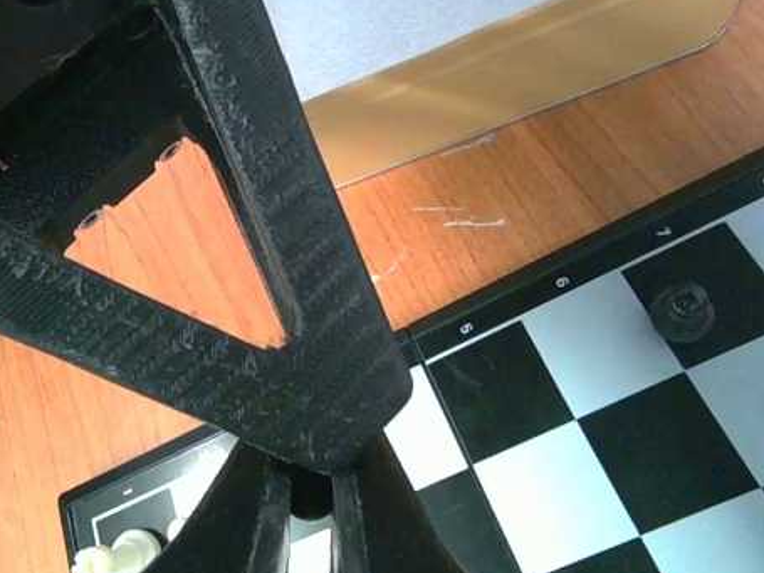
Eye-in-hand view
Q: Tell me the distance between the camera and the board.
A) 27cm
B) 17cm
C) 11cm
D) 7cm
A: B
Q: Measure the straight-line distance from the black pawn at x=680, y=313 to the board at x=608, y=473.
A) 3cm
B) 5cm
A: B
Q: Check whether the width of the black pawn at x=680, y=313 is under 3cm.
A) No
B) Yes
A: B
